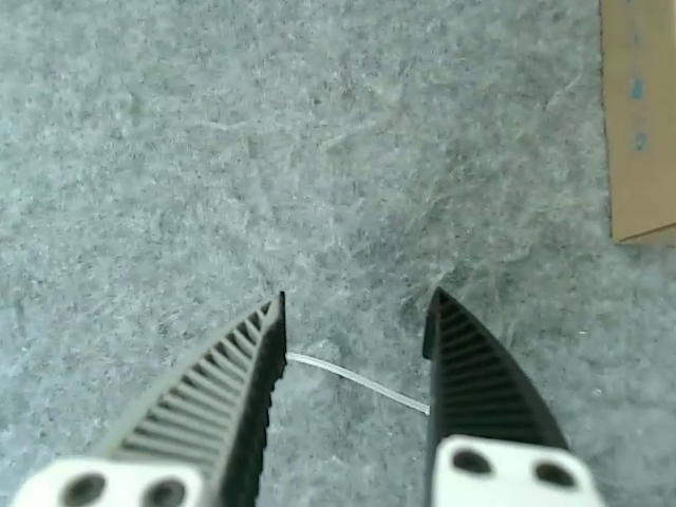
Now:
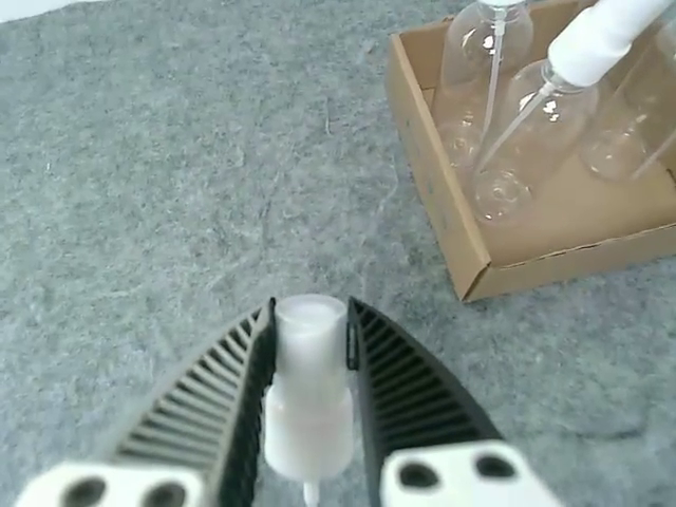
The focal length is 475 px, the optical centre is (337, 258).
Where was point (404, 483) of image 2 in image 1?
on the gripper
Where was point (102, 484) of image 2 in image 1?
on the gripper
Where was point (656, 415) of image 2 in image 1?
out of view
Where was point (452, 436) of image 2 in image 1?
on the gripper
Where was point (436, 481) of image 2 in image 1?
on the gripper
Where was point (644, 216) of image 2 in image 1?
out of view
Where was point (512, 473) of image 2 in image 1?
on the gripper
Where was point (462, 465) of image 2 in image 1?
on the gripper
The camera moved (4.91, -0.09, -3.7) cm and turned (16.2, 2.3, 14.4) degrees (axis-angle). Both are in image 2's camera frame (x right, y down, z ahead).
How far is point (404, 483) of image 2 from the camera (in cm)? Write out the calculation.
Match in image 1: it moves with the camera, so can't triangulate
Depth by eye ≈ 7.5 cm
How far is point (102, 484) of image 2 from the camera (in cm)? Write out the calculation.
Match in image 1: it moves with the camera, so can't triangulate
Depth by eye ≈ 7.4 cm
